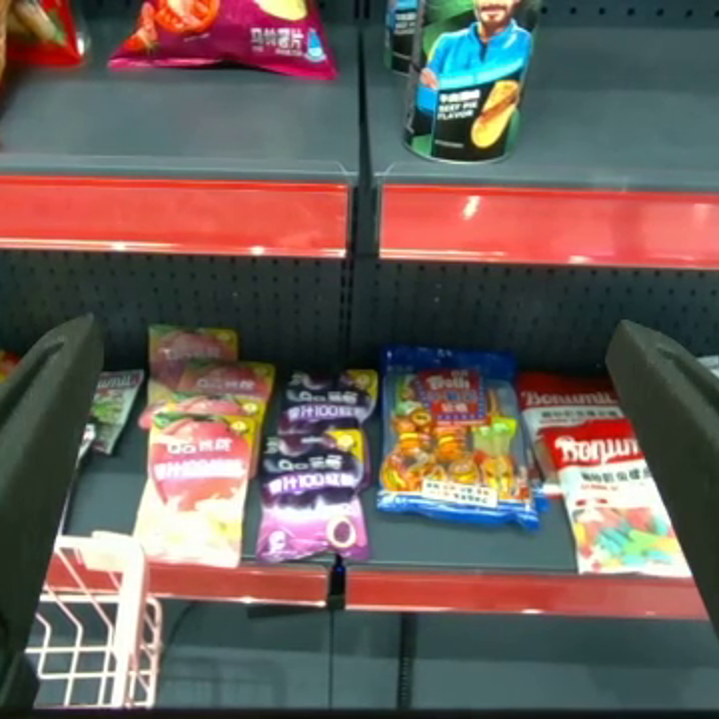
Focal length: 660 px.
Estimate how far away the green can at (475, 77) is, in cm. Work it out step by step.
Physical size ≈ 6.2 cm
Opposite edges: (410, 67), (524, 86)
Size in pixels = √((524 − 410)² + (86 − 67)²) = 116 px
Distance from the camera = focal length × physical size ÷ size in pixels = 660 × 6.2 ÷ 116 = 35.3 cm
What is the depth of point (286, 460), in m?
0.714
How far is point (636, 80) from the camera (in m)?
0.481
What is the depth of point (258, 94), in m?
0.456
